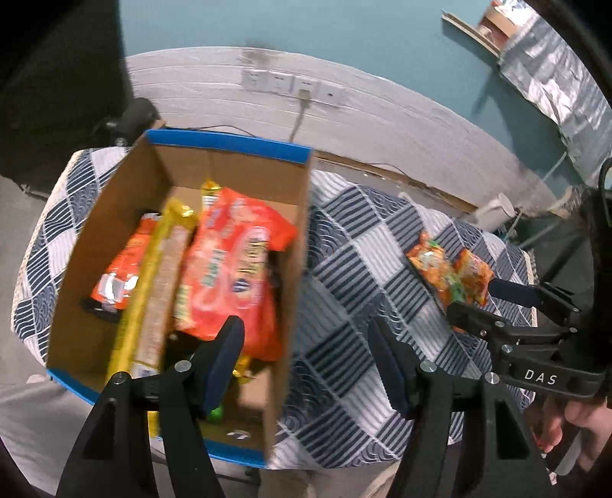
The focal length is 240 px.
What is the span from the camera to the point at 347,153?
858 mm

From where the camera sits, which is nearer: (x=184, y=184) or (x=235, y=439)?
(x=235, y=439)

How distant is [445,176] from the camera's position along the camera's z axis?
848 millimetres

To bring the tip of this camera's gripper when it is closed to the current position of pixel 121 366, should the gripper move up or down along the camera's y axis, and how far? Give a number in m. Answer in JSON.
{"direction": "down", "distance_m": 0.040}

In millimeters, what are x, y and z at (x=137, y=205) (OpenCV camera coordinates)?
(-223, -70, 250)

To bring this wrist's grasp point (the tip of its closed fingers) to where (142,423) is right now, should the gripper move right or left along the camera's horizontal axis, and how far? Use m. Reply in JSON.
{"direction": "left", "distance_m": 0.058}

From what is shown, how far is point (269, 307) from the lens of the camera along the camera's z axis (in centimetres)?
19.4

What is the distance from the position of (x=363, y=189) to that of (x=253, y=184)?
16.8 centimetres

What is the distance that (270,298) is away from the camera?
0.652 ft

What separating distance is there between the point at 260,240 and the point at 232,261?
0.030 m

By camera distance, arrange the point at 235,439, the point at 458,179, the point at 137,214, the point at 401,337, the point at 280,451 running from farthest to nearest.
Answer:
1. the point at 458,179
2. the point at 401,337
3. the point at 137,214
4. the point at 280,451
5. the point at 235,439

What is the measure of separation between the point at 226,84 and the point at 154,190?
604mm

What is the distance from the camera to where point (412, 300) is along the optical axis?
0.324m

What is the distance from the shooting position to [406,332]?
30.3cm

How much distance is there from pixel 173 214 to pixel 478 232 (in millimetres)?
538

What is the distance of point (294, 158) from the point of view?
25.4cm

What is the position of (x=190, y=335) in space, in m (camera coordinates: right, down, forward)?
(-0.097, 0.065, 0.176)

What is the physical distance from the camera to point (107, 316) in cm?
17.6

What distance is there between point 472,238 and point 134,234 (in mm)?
552

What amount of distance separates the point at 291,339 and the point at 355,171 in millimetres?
879

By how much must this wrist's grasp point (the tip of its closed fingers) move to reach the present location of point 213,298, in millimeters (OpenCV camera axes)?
(-75, -2, 51)

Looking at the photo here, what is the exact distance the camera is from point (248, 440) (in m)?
0.158

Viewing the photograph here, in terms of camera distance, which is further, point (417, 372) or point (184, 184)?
point (184, 184)

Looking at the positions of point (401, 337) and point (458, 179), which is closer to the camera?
point (401, 337)

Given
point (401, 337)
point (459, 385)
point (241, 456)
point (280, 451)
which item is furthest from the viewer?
point (401, 337)

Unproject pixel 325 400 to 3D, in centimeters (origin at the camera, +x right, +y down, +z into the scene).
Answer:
(2.4, 16.2, 23.3)

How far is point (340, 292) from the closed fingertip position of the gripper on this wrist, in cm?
16.4
